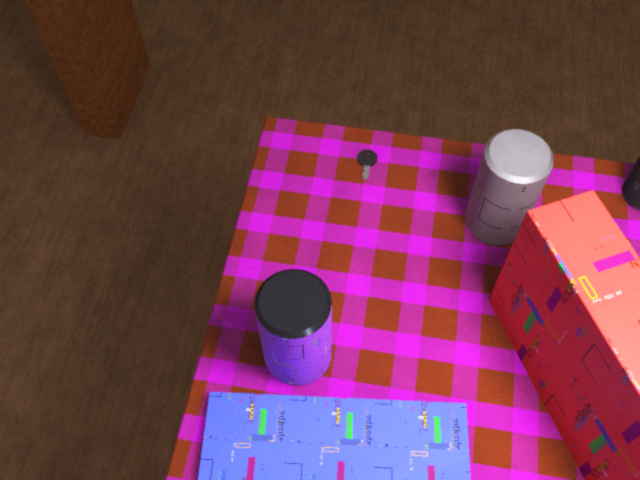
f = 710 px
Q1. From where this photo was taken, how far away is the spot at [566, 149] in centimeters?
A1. 199.5 centimeters

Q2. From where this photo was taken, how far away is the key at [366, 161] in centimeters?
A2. 82.9 centimeters

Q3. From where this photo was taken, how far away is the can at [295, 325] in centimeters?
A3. 59.2 centimeters

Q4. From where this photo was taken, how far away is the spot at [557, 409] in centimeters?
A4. 65.4 centimeters

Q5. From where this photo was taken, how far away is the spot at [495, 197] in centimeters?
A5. 70.0 centimeters

